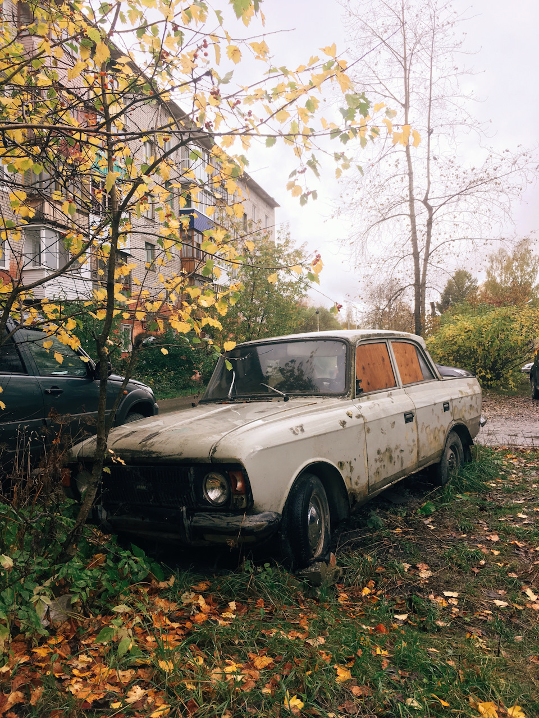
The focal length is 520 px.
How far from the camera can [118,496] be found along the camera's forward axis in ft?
11.3

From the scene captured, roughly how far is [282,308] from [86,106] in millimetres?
19991

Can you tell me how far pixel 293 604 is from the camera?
3.05 metres

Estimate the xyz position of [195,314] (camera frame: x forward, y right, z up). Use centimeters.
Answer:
(372, -53, 32)

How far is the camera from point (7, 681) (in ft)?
7.43

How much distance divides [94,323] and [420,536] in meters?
8.80

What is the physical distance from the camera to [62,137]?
133 inches

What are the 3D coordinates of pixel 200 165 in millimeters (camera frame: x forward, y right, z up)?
(3695, -495, 1385)

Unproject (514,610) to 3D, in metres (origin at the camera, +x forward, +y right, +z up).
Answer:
(3.08, 1.46, -1.50)

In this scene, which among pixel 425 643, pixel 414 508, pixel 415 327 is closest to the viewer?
pixel 425 643

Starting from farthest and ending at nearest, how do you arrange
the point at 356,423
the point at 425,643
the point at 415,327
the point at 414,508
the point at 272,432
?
the point at 415,327, the point at 414,508, the point at 356,423, the point at 272,432, the point at 425,643

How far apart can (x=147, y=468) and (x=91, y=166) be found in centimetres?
215

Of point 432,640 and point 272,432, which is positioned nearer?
point 432,640

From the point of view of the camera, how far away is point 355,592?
11.0ft

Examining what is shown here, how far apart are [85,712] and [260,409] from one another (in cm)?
214

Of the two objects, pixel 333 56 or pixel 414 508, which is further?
pixel 414 508

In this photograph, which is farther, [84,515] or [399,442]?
[399,442]

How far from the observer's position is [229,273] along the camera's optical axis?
4.36 m

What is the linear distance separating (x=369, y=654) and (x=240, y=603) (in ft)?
2.82

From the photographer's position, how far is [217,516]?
118 inches

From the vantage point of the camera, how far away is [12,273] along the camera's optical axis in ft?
54.1

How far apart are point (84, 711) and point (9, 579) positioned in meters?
0.88

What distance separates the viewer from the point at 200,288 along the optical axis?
3.38 metres
